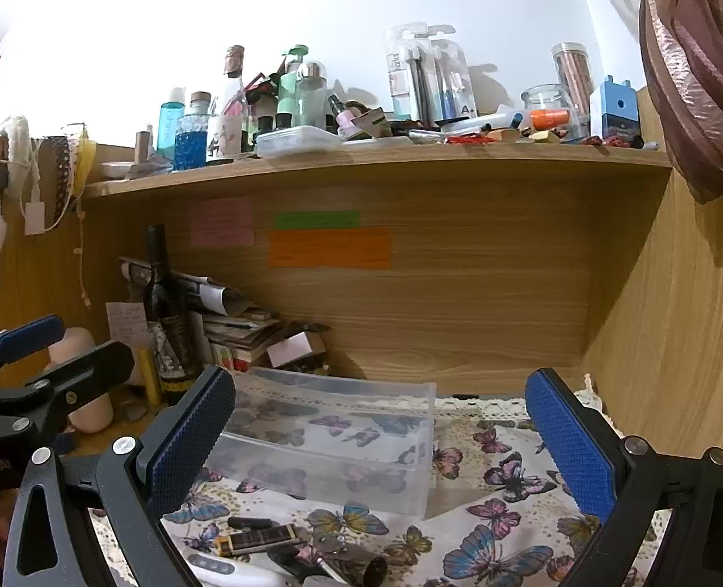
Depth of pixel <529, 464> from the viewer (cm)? roughly 33.4 cm
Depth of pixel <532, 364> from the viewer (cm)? roughly 50.4 cm
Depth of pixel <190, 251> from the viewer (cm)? roughly 61.3 cm
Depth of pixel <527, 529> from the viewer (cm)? roughly 24.5 cm
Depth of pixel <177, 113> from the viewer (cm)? roughly 44.6 cm
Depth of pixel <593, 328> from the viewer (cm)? roughly 43.2 cm
